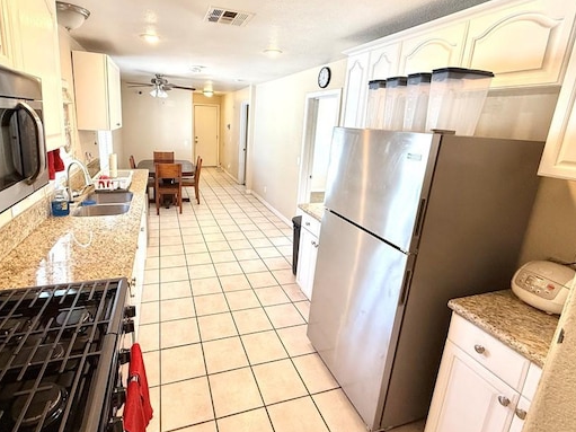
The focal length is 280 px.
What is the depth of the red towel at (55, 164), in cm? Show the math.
Endpoints: (51, 150), (54, 179)
Actual size ≈ 18.9 cm
Size in the image = √((54 − 51)² + (179 − 150)²) = 29 px
Distance from the camera = focal length × actual size ÷ size in the image = 280 × 18.9 ÷ 29 = 182.5 cm
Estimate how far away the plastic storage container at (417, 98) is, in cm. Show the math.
Endpoints: (419, 72), (414, 131)
Actual size ≈ 31.8 cm
Size in the image = √((419 − 414)² + (131 − 72)²) = 59 px
Distance from the camera = focal length × actual size ÷ size in the image = 280 × 31.8 ÷ 59 = 150.9 cm
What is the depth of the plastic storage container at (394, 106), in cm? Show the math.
Endpoints: (397, 76), (392, 129)
Actual size ≈ 31.4 cm
Size in the image = √((397 − 392)² + (129 − 76)²) = 53 px
Distance from the camera = focal length × actual size ÷ size in the image = 280 × 31.4 ÷ 53 = 165.9 cm
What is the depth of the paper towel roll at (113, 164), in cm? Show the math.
Endpoints: (113, 153), (113, 177)
Actual size ≈ 27.6 cm
Size in the image = 177 − 153 = 24 px
Distance from the camera = focal length × actual size ÷ size in the image = 280 × 27.6 ÷ 24 = 322.0 cm
